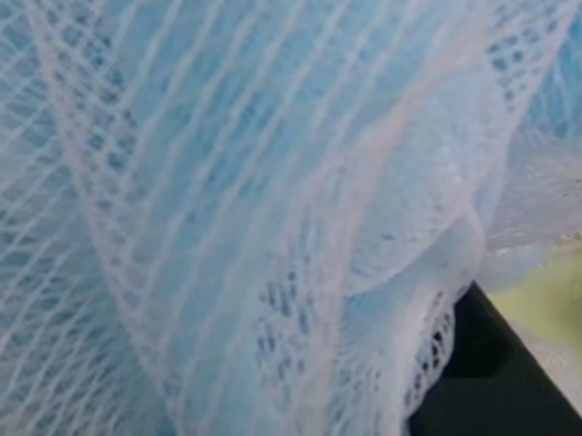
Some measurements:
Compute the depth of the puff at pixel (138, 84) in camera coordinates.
About 5.9 centimeters.
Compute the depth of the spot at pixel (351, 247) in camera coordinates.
About 6.3 centimeters.
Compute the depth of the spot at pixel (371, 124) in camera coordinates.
About 6.0 centimeters.
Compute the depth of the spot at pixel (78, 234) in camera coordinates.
About 6.2 centimeters.
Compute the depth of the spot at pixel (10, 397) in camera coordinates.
About 6.4 centimeters.
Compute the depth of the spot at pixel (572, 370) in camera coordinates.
About 47.3 centimeters.
